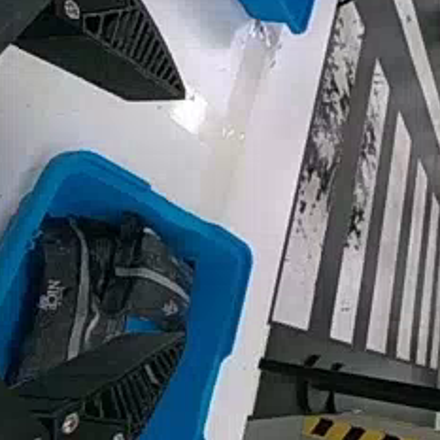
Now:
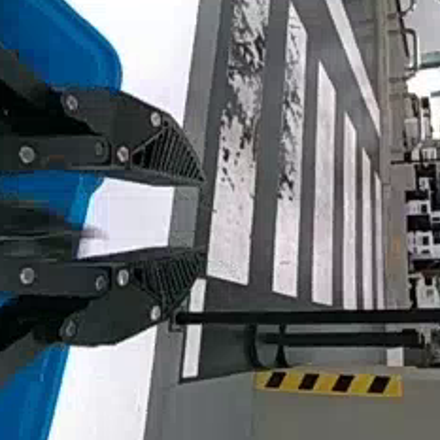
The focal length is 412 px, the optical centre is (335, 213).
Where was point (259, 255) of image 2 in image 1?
[321, 302]
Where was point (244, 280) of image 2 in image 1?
[305, 326]
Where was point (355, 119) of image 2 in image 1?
[428, 165]
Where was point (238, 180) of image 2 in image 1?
[311, 231]
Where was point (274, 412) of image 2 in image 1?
out of view
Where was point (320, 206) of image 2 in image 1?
[384, 255]
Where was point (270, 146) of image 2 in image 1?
[344, 197]
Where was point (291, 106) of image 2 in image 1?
[367, 157]
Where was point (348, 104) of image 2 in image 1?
[422, 151]
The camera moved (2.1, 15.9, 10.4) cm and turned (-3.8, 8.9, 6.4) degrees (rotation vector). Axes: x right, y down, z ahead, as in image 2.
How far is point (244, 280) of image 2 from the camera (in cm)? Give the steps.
Same point in image 1: (305, 326)
Lens distortion: small
Corrected for the turn = (305, 326) rotated by (3.8, -8.9, -6.4) degrees = (252, 305)
Disparity in y = 305 - 280 = 25 px
Pixels from centre = 305 - 213 = 92 px
Depth = (focal length * move down - pixels from centre * move ahead) / disparity = (412 * 15.9 - 92 * 10.4) / 25 = (6550.8 - 956.8) / 25 = 5594 / 25 = 223.8 cm
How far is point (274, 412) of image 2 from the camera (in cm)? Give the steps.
Same point in image 1: out of view, so can't triangulate
Depth by eye: about 217.4 cm
